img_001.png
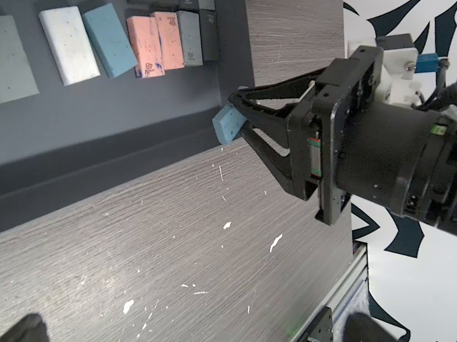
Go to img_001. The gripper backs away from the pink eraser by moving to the right.
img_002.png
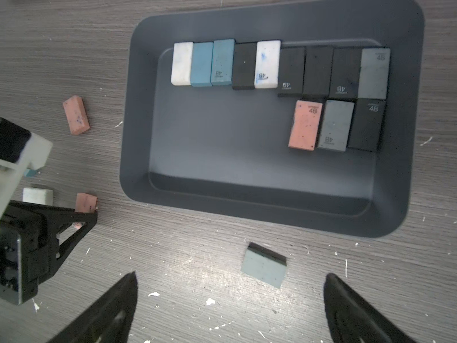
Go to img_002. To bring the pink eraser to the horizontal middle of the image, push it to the left.
